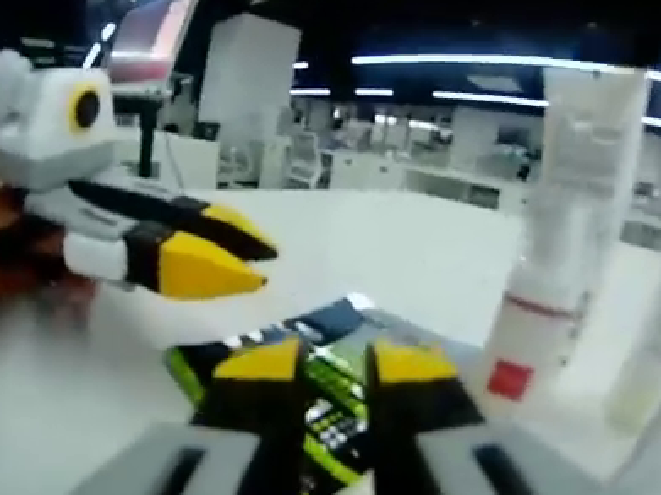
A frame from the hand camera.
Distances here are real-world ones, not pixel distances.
(1) What's the as-the-crow-flies distance from point (x=374, y=144) to point (x=379, y=98)? A rough figure will do.
Solution: 94 centimetres
(2) Let me know the depth of point (x=207, y=103). A rough figure will do.
Solution: 437 centimetres
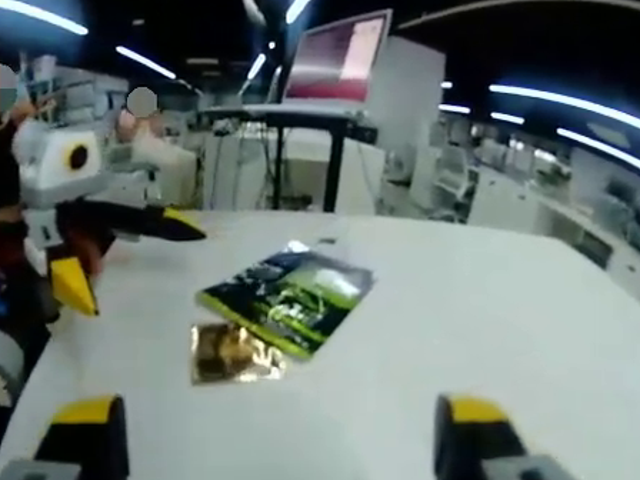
(3) What's the as-the-crow-flies distance from point (x=206, y=432) to point (x=365, y=455)? A rough figure will do.
Solution: 9 centimetres
(4) Let me know the depth of point (x=73, y=377). A rough figure will do.
Solution: 14 centimetres
